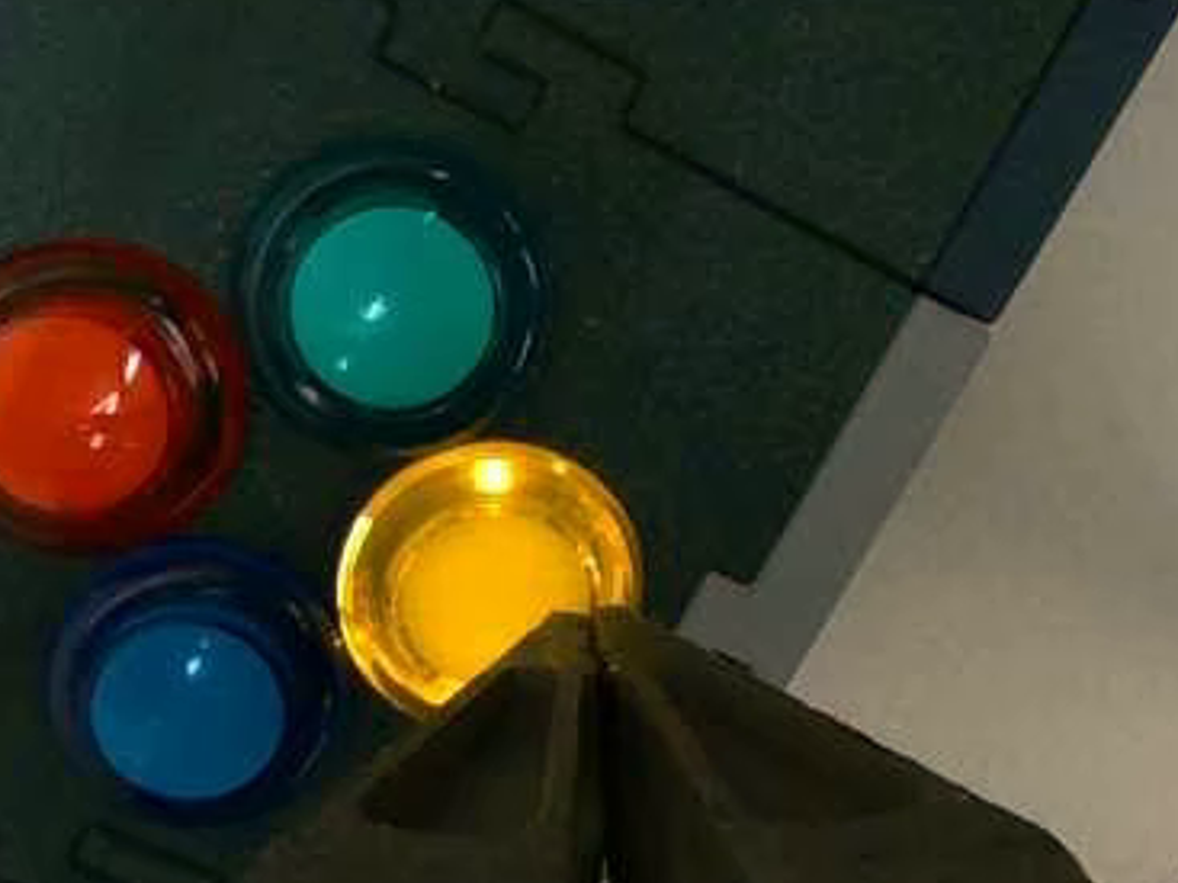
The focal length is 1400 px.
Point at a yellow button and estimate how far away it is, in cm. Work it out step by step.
Location: (486, 566)
Edge pixels: (337, 628), (610, 491)
Size in pixels = √((610 - 337)² + (628 - 491)²) = 305 px
Actual size ≈ 3.2 cm
Depth = focal length × actual size / size in pixels = 1400 × 3.2 / 305 = 14.7 cm
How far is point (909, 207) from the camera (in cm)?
14.6
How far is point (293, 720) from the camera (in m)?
0.146
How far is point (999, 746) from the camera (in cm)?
26.0
